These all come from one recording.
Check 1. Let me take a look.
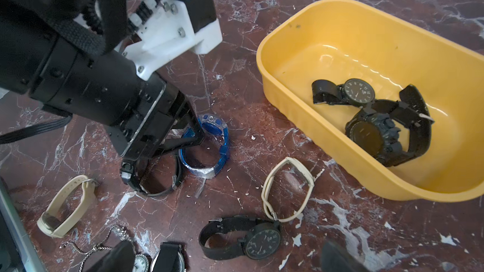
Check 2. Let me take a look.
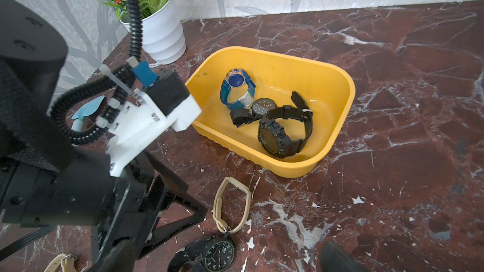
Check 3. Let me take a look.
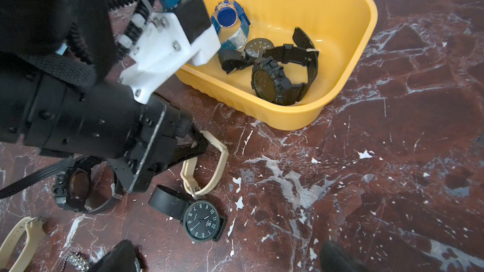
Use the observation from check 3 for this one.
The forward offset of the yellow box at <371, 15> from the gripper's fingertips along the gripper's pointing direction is 15.6 centimeters.
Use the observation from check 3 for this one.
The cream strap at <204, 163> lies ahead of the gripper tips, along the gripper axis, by 14.1 centimeters.
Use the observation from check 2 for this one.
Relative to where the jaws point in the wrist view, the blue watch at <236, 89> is 0.5 centimeters up.
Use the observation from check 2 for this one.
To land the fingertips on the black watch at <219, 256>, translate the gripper 0.9 centimeters left, 12.9 centimeters down and 8.4 centimeters forward.
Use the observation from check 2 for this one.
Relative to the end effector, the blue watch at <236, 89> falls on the right.
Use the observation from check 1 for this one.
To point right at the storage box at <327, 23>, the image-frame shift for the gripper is up.
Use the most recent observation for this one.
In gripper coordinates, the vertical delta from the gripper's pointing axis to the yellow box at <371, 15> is 10.8 centimeters up.
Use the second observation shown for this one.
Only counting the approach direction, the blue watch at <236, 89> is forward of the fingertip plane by 31.9 centimeters.
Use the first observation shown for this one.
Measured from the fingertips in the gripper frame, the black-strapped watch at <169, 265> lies 6.0 centimeters left, 11.2 centimeters down and 6.2 centimeters forward.
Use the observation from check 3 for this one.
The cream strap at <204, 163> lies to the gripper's left.
